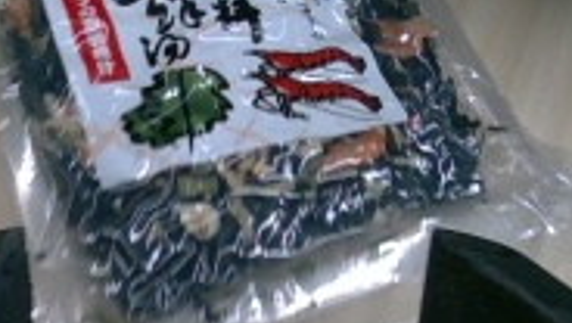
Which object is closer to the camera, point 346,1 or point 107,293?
point 107,293

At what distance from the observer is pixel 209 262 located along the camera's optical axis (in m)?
0.18

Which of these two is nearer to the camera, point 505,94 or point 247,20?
point 247,20

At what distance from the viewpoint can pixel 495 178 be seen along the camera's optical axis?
9.20 inches

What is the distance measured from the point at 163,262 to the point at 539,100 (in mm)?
152

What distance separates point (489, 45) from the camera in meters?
0.27

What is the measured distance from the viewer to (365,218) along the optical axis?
0.20 meters

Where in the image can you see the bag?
(216,79)

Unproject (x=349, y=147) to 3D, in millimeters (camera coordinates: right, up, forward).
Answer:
(18, 4, 211)

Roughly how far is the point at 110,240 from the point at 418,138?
0.10 m

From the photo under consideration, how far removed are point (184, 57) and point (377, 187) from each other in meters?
0.07

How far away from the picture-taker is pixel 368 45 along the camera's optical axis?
0.24 m

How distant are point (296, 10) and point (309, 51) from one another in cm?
1.7

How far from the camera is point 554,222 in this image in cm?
23.1

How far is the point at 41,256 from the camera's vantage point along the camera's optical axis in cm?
18.2

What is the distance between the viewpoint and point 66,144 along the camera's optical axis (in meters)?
0.19

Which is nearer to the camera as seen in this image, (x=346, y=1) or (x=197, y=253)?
(x=197, y=253)

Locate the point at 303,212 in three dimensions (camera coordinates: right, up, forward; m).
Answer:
(0.004, -0.015, 0.197)
